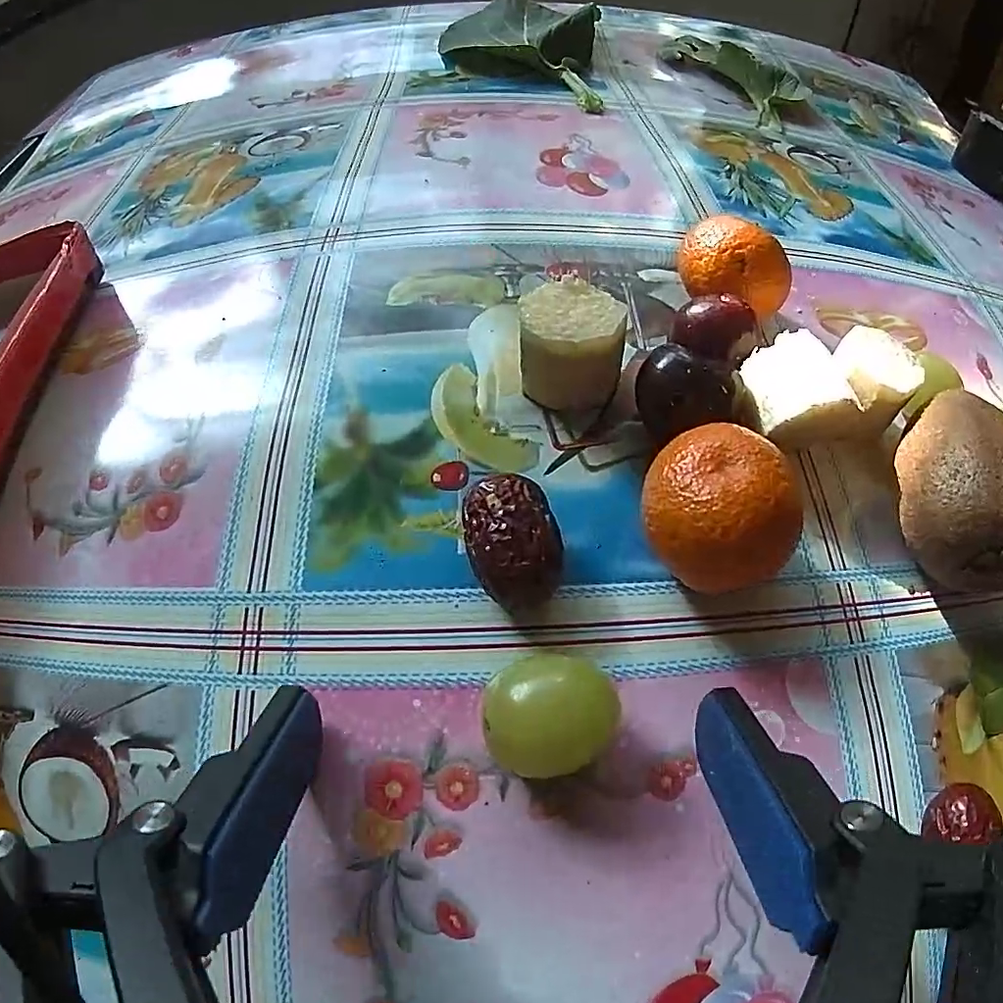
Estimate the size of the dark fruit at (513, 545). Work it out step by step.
True size ≈ 2.9 cm
Endpoints: (488, 476), (535, 603)
Apparent size = sqrt((535 - 488)^2 + (603 - 476)^2) = 135 px
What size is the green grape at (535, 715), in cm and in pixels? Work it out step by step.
True size ≈ 2.5 cm
Endpoints: (482, 715), (619, 715)
Apparent size = 619 - 482 = 137 px
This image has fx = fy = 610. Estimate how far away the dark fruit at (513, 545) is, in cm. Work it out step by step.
Distance = focal length * true size / apparent size = 610 * 2.9 / 135 = 13.1 cm
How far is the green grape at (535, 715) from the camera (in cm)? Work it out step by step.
Distance = focal length * true size / apparent size = 610 * 2.5 / 137 = 11.1 cm
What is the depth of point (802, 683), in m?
0.125
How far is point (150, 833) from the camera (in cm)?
6.3
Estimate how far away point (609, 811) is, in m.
0.112
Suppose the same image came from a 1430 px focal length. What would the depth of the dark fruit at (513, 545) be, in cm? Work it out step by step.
Distance = focal length * true size / apparent size = 1430 * 2.9 / 135 = 30.7 cm
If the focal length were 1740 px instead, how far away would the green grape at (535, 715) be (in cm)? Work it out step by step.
Distance = focal length * true size / apparent size = 1740 * 2.5 / 137 = 31.8 cm
